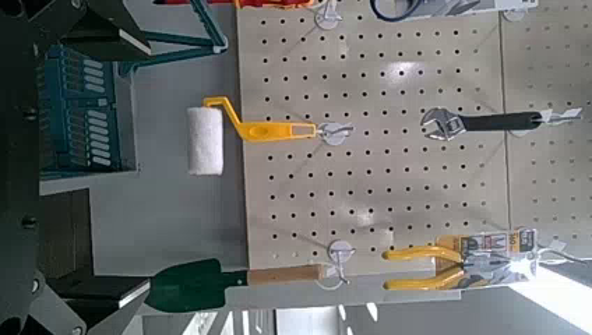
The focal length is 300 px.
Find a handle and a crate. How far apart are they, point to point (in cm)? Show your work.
Handle: at (517, 122), depth: about 36.3 cm
Crate: at (78, 147), depth: about 34.5 cm
Gap across the image: about 51.9 cm
Depth gap = 36.3 - 34.5 = 1.8 cm
Distance = sqrt(gap across the image^2 + depth gap^2) = sqrt(51.9^2 + 1.8^2) = 51.9 cm
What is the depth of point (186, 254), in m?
0.48
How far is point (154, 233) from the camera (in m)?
0.48
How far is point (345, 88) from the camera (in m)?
0.45
